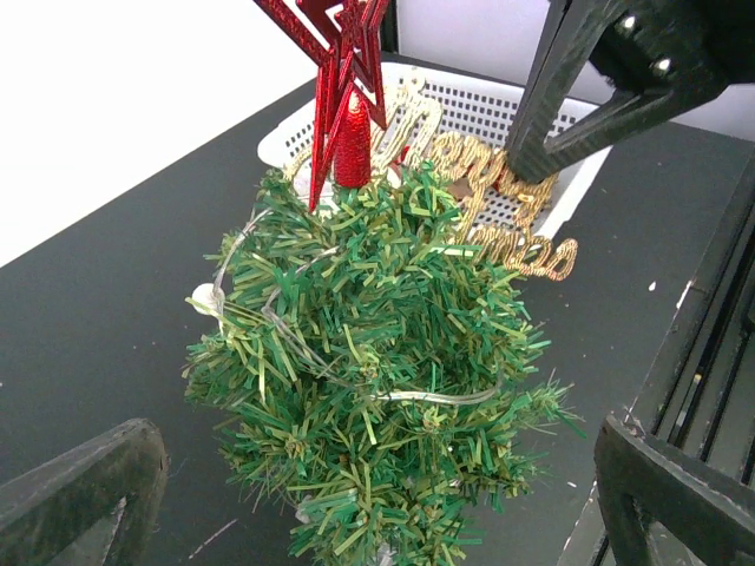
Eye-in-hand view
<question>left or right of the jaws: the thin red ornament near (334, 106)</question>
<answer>left</answer>
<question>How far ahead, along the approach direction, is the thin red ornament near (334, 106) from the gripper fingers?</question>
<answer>2.1 inches</answer>
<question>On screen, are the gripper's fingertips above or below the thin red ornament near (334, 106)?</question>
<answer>below</answer>
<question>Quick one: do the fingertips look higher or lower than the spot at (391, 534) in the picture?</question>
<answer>higher</answer>
